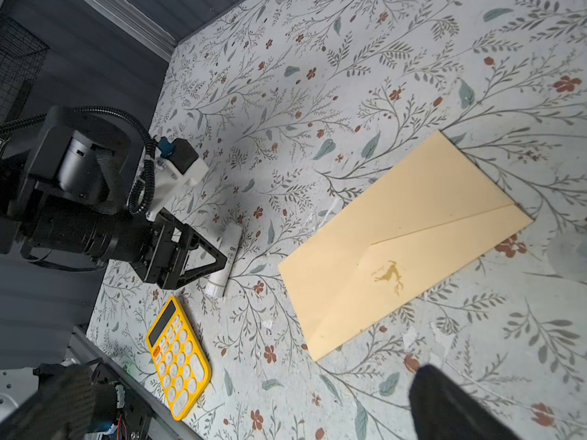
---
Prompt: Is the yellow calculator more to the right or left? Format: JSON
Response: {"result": "left"}

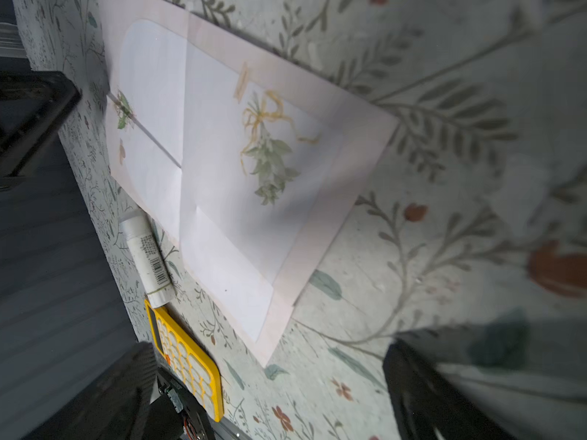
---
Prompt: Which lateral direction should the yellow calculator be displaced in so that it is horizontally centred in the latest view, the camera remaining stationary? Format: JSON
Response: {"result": "right"}

